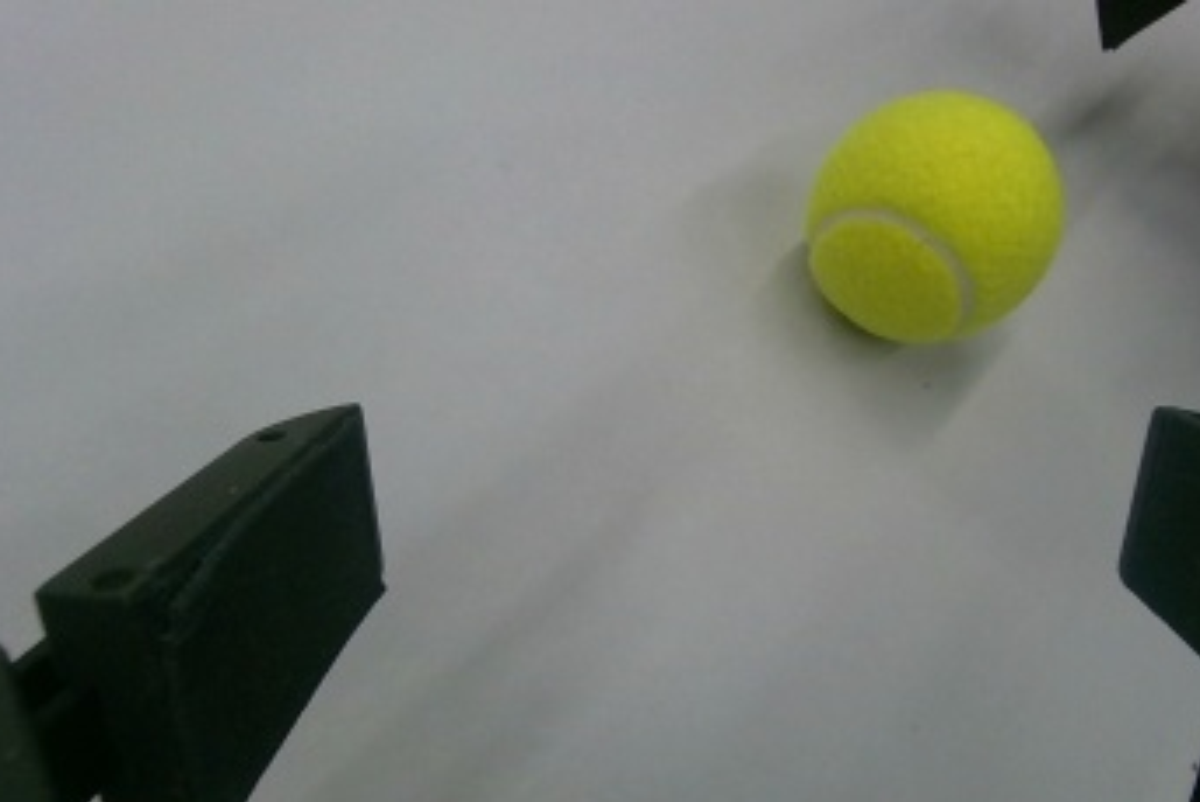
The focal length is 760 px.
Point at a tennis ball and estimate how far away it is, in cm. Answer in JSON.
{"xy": [939, 190], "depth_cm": 17.6}
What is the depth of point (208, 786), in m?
0.06
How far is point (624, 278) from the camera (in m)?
0.21
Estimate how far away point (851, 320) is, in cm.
21.3
